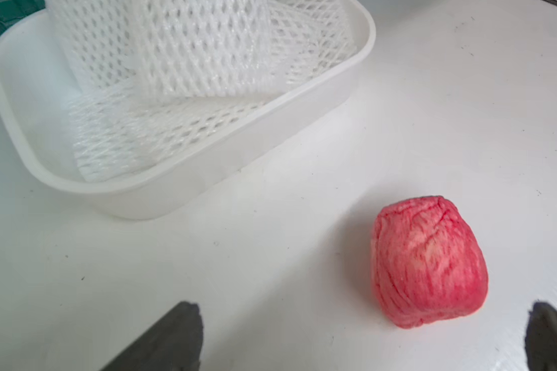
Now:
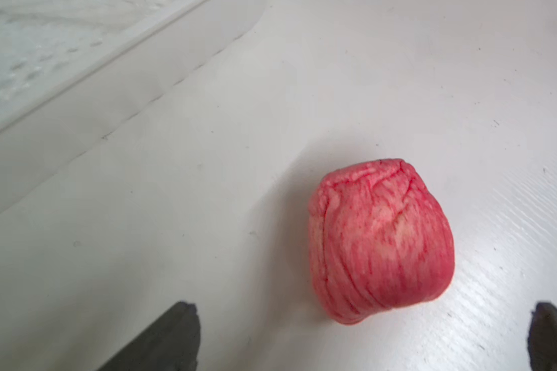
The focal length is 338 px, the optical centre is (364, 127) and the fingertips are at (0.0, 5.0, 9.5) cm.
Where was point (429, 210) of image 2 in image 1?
[457, 236]
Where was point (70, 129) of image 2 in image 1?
[223, 162]
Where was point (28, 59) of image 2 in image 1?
[216, 114]
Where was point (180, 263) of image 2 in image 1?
[283, 268]
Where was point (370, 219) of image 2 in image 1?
[407, 240]
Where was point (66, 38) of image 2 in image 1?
[236, 103]
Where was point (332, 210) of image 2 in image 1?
[382, 233]
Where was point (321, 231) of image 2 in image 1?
[375, 249]
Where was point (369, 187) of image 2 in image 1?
[409, 217]
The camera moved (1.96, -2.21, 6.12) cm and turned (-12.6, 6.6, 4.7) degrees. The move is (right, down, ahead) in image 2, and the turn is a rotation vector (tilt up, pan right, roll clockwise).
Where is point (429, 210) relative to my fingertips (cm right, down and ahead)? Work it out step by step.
Match in image 1: (457, 236)
Lens distortion: small, but non-square pixels can throw off triangulation
Depth: about 14.7 cm
Right of the camera: about 2.8 cm
Down from the camera: about 3.4 cm
Offset = (right, down, depth) - fingertips = (2.8, 3.4, 14.7) - (0.0, 5.0, 9.5) = (2.8, -1.6, 5.2) cm
Between the fingers? no
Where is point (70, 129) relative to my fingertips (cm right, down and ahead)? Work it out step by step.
Match in image 1: (223, 162)
Lens distortion: small
With the camera's turn undone = (223, 162) rotated by (12.6, -6.6, -4.7) degrees = (176, 101)
Disparity in x = 176 - 70 = 106 px
Pixels from centre = 176 - 364 = -188 px
Depth = (focal length * move right - pixels from centre * move ahead) / disparity = (338 * 1.96 - (-188) * 6.12) / 106 = (662.48 - (-1150.56)) / 106 = 1813.04 / 106 = 17.1 cm
Right of the camera = (x - centre x) * depth / focal length = (70 - 364) * 17.1 / 338 = -14.9 cm
Down from the camera = (y - centre y) * depth / focal length = (129 - 127) * 17.1 / 338 = 0.1 cm
Offset = (right, down, depth) - fingertips = (-14.9, 0.1, 17.1) - (0.0, 5.0, 9.5) = (-14.9, -4.9, 7.6) cm
Between the fingers? no
